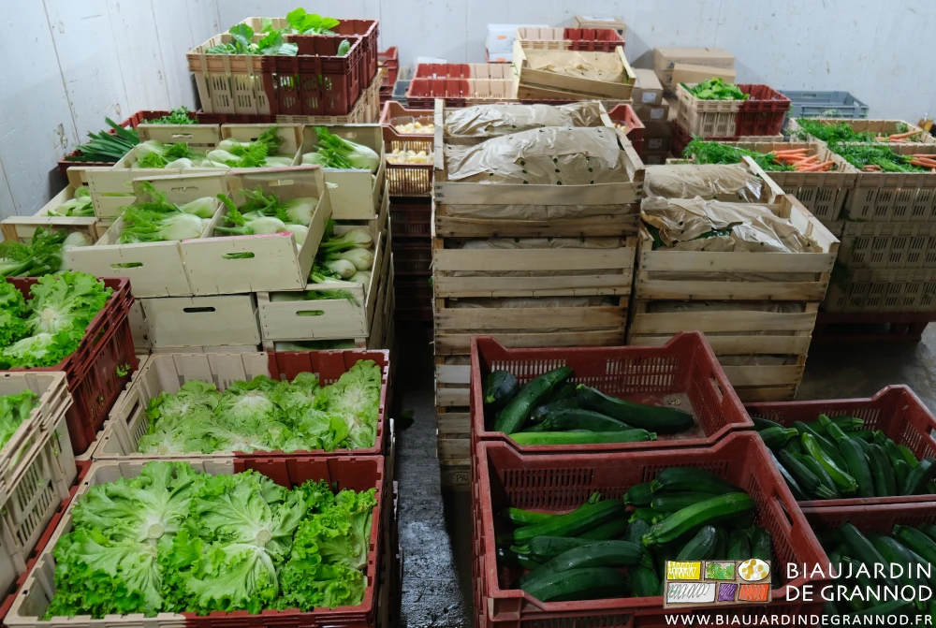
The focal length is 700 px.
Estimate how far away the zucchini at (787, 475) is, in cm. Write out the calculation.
Endpoints: (771, 453), (803, 500)
True size ≈ 14.7 cm
Size in pixels = √((803 − 771)² + (500 − 453)²) = 57 px
Distance from the camera = focal length × true size / size in pixels = 700 × 14.7 / 57 = 180.5 cm
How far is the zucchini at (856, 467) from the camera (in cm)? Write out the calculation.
Endpoints: (846, 437), (870, 496)
True size ≈ 16.5 cm
Size in pixels = √((870 − 846)² + (496 − 437)²) = 64 px
Distance from the camera = focal length × true size / size in pixels = 700 × 16.5 / 64 = 180.5 cm
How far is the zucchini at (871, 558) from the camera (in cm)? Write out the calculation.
Endpoints: (841, 527), (894, 584)
True size ≈ 17.7 cm
Size in pixels = √((894 − 841)² + (584 − 527)²) = 78 px
Distance from the camera = focal length × true size / size in pixels = 700 × 17.7 / 78 = 158.8 cm
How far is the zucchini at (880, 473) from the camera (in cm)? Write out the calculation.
Endpoints: (876, 443), (887, 496)
True size ≈ 13.8 cm
Size in pixels = √((887 − 876)² + (496 − 443)²) = 54 px
Distance from the camera = focal length × true size / size in pixels = 700 × 13.8 / 54 = 178.9 cm
